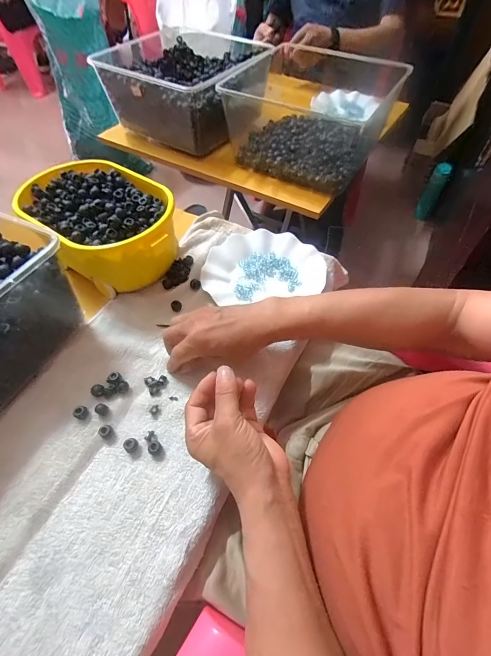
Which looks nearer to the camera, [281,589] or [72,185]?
[281,589]

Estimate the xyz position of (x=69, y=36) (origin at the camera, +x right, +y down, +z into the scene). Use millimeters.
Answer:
(-579, -954, 1138)

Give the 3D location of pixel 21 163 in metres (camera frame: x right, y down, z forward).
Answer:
(-1.219, -0.888, 1.851)

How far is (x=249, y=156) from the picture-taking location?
0.720 m

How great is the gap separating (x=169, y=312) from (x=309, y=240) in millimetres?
997

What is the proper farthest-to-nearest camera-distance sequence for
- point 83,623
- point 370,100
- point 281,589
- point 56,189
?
point 370,100 → point 56,189 → point 83,623 → point 281,589

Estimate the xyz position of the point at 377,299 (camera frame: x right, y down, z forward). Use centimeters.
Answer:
(15.3, -3.1, 36.6)

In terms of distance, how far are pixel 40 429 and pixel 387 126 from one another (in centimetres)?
100.8

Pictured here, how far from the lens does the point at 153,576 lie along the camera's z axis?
0.946 ft

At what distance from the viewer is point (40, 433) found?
375 millimetres

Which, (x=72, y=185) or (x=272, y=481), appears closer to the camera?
(x=272, y=481)

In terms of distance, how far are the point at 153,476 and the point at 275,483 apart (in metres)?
0.145

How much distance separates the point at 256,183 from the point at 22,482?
643mm

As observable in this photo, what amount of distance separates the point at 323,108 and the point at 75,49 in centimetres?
89.8

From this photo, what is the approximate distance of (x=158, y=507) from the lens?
0.324 metres

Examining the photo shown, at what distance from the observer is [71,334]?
0.447 metres

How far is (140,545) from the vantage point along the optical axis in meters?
0.304

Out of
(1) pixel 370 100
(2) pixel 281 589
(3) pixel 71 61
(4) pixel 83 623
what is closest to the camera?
(2) pixel 281 589

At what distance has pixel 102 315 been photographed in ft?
1.555

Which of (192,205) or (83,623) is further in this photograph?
(192,205)

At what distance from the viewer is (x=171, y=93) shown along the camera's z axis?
0.648 metres

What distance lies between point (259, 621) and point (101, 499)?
19.5 cm

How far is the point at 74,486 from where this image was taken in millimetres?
340
